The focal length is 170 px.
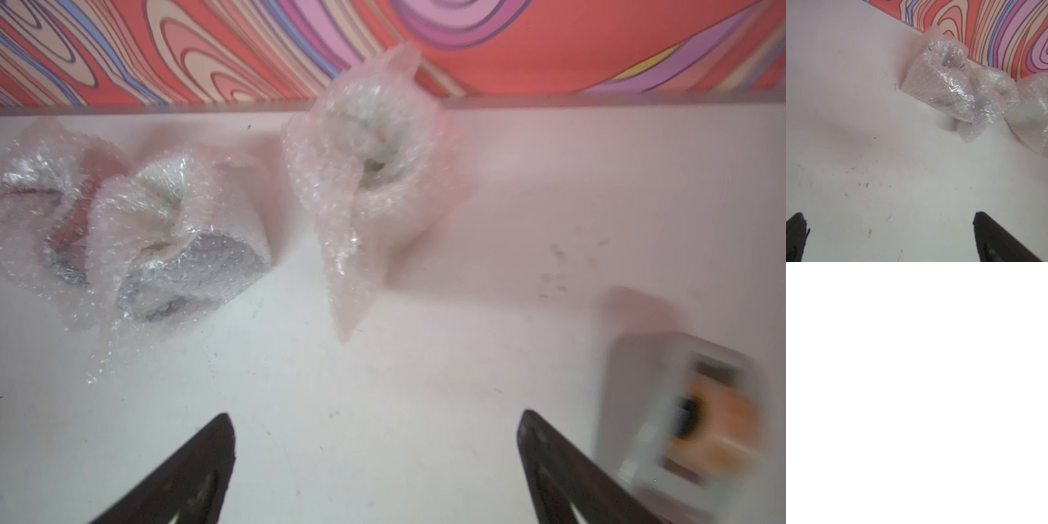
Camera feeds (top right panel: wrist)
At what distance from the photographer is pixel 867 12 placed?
0.415m

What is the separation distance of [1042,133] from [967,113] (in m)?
0.232

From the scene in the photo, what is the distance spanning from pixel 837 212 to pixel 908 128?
0.186 metres

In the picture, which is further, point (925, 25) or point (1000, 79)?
point (925, 25)

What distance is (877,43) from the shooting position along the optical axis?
39.4cm

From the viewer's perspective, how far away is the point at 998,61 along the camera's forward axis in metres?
0.577

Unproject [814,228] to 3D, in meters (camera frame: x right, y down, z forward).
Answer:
(-0.140, 0.124, 0.220)

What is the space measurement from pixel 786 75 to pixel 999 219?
471 millimetres

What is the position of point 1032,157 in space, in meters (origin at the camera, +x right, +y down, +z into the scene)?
(0.286, 0.062, 0.499)

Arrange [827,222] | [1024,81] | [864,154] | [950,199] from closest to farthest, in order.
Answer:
[827,222] < [864,154] < [950,199] < [1024,81]

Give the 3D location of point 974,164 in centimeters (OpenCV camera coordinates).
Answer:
(11.7, 6.6, 39.6)

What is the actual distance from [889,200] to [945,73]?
0.723 feet

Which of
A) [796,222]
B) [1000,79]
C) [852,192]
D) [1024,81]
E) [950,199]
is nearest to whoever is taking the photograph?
[796,222]

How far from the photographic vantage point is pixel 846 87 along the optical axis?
12.45 inches

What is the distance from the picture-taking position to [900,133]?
1.106 feet

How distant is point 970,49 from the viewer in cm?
54.8

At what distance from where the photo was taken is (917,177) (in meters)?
0.320

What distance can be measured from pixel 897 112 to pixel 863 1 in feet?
1.005

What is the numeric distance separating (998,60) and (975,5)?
179mm

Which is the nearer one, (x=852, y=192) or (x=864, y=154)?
(x=852, y=192)

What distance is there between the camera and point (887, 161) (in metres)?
0.303

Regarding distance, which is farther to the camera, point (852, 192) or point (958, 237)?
point (958, 237)

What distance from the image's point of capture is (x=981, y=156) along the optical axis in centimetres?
41.5
